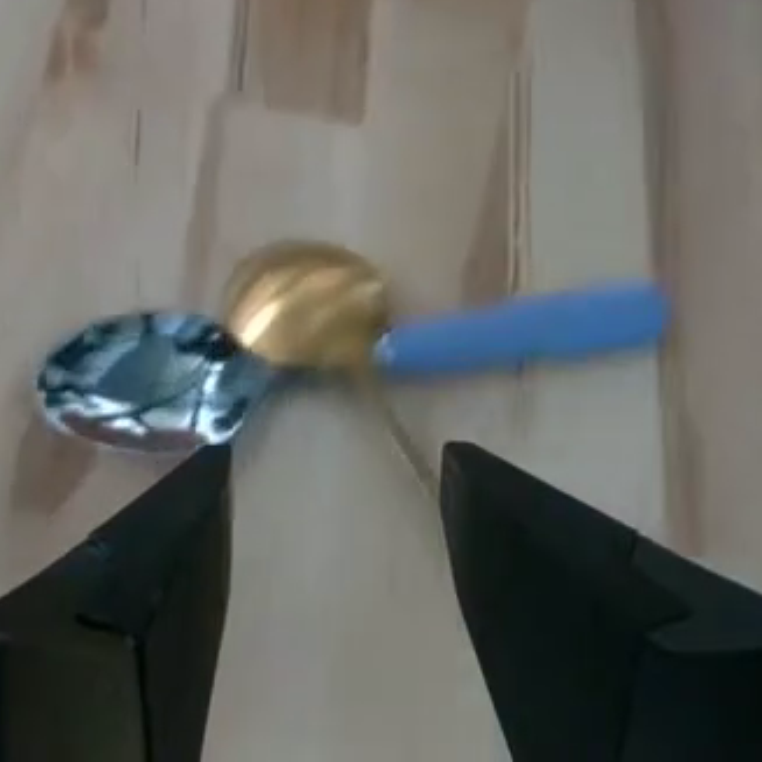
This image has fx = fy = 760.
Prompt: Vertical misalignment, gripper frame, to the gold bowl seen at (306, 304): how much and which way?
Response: The gold bowl seen at (306, 304) is 0.005 m up.

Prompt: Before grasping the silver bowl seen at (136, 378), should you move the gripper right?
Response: No

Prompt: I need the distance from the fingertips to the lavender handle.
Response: Close to 0.096 m.

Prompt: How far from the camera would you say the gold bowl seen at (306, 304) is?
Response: 0.176 m from the camera.

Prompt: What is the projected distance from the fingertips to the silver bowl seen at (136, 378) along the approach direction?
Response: About 0.055 m along the axis.

